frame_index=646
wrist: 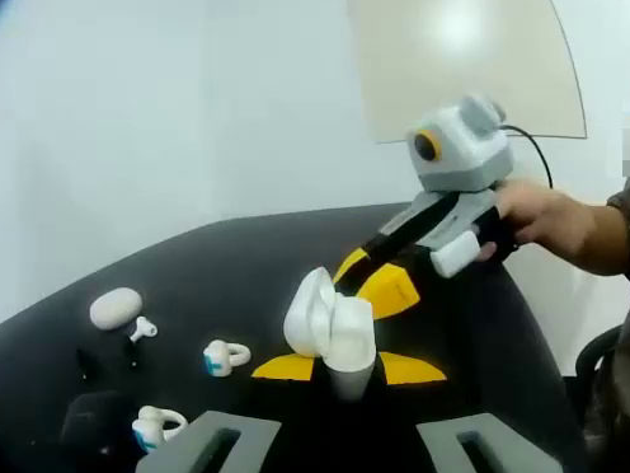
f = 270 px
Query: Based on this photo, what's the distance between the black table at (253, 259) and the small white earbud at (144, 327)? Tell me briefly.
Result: Looks like 18.6 cm.
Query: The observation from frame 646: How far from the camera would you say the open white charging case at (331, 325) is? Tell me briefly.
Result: 11.0 cm or so.
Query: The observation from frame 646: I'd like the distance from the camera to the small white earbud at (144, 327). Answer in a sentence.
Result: It's 18.1 cm away.
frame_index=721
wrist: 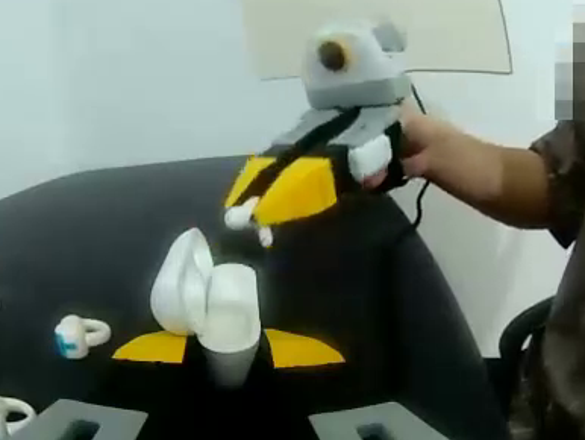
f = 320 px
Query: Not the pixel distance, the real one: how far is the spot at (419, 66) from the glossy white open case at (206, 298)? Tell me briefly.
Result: Best guess: 65.0 cm.
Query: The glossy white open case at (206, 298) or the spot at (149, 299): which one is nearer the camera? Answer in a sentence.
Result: The glossy white open case at (206, 298) is closer to the camera.
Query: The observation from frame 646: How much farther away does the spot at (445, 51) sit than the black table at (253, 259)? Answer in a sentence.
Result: I'd say 12.6 cm.
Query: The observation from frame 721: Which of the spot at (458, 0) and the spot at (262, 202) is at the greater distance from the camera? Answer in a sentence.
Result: It would be the spot at (458, 0).
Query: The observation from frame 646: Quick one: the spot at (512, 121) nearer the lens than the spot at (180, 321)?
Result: no
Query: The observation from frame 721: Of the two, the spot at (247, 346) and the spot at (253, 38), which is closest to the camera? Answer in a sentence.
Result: The spot at (247, 346) is the nearer one.
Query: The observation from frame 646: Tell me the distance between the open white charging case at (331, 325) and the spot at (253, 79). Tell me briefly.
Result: Estimated: 75.7 cm.
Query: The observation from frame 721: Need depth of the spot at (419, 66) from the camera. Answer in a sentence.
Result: It's about 57.7 cm away.
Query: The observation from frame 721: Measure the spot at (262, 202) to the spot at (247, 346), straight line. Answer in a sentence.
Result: I get 8.0 cm.
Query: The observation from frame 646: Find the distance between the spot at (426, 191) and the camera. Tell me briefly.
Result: Estimated at 22.4 cm.
